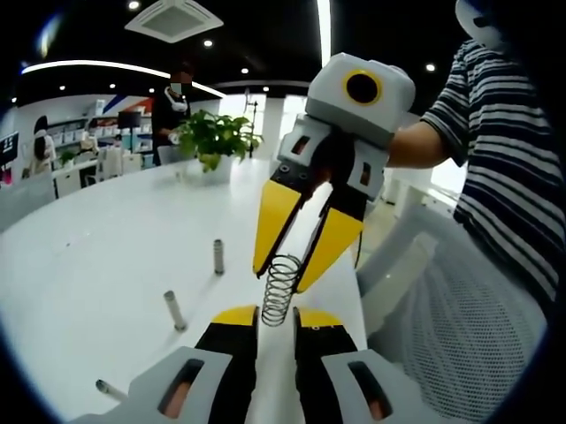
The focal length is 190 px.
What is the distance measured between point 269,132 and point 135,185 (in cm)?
458.9

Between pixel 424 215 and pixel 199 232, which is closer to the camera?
pixel 424 215

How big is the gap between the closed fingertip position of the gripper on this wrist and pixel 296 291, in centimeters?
4.3

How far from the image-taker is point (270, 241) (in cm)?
8.6

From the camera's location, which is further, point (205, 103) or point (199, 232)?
point (205, 103)

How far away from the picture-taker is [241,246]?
0.35 m

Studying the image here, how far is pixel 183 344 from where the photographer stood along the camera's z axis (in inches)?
5.85

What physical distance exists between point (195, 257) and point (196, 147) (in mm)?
571

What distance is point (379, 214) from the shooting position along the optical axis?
323.0 cm

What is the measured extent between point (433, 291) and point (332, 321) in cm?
22.2

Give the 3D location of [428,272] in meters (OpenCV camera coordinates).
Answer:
(0.221, 0.080, 0.205)

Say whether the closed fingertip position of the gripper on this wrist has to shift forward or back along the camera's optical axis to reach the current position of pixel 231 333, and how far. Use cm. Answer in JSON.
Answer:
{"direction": "back", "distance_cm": 4.1}

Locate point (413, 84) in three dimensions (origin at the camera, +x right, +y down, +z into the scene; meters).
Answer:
(0.113, -0.114, 0.096)

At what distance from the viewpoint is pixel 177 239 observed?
335 mm

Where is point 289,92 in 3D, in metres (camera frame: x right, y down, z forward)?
(0.268, -3.447, 4.256)

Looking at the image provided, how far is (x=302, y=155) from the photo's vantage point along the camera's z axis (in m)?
0.12

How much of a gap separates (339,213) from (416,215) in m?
0.24

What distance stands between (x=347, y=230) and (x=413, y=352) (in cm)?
23.1

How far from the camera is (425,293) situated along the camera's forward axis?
0.19 metres

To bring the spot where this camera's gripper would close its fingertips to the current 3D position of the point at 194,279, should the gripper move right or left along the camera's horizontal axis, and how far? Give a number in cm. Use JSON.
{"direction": "left", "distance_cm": 13.0}

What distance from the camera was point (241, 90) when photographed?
4.35 metres

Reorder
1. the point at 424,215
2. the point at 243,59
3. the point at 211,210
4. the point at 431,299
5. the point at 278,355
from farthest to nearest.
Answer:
the point at 243,59 → the point at 211,210 → the point at 424,215 → the point at 431,299 → the point at 278,355

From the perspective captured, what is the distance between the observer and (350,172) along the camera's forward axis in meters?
0.12

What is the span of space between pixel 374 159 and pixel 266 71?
4860 mm

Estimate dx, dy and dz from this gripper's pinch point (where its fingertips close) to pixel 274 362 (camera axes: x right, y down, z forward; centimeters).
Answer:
(-0.9, 8.8, 3.4)

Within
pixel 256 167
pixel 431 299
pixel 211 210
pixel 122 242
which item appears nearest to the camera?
pixel 431 299

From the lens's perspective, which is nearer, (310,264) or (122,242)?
(310,264)
